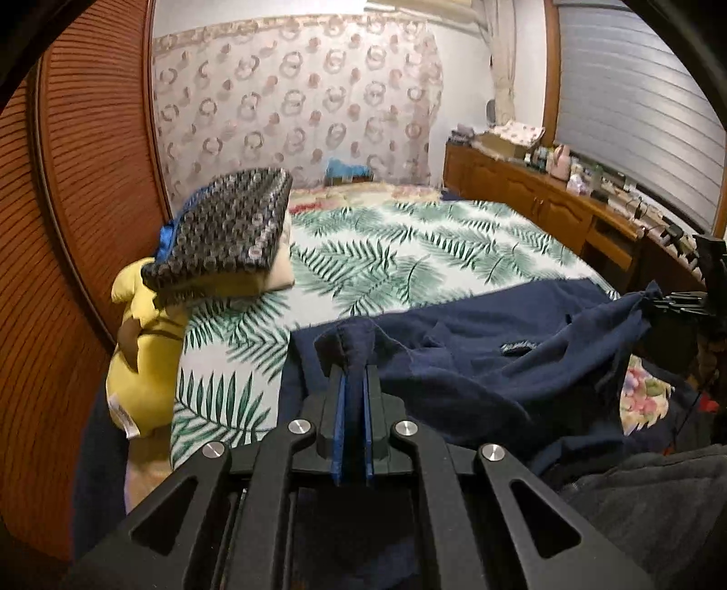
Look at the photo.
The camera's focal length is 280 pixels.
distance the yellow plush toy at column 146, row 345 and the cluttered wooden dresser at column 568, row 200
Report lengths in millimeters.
1733 millimeters.

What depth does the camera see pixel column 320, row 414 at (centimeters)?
8.1 centimeters.

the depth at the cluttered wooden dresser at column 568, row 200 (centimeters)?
109.3 centimeters.

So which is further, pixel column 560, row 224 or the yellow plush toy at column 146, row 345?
Pixel column 560, row 224.

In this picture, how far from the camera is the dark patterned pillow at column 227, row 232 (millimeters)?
325 millimeters.

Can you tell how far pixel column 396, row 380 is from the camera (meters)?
0.123 meters.

